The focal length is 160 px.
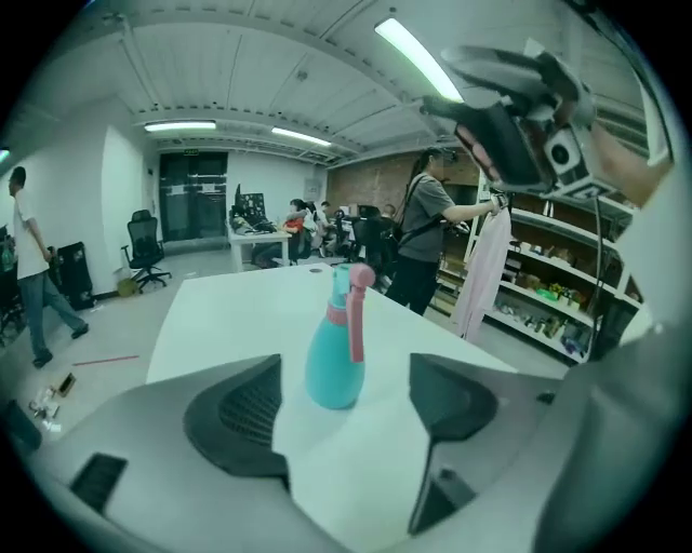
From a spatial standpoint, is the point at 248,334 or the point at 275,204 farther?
the point at 275,204

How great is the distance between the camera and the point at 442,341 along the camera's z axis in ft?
1.089

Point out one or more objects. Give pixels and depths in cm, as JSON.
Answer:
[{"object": "bare counter", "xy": [217, 314], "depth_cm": 34.1}]

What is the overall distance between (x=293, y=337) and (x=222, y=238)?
528.9 cm

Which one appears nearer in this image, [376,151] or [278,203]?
[376,151]

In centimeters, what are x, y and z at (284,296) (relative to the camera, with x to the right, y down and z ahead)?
(-18.0, 5.7, 46.9)

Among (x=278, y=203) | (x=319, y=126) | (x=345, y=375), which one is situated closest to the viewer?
(x=345, y=375)

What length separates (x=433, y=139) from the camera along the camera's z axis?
236.3cm

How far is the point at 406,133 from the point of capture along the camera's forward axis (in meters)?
2.727

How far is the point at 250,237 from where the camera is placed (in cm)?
148.0

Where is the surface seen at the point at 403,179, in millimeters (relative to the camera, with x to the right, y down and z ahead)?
(1261, -2109, 3106)

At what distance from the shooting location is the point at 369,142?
11.371ft

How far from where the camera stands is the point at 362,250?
2.222m

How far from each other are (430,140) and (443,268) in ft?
8.271

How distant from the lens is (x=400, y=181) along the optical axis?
3.178 m

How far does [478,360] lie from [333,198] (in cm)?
562.1

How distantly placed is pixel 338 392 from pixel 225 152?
5.879 metres

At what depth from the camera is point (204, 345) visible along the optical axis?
251 millimetres
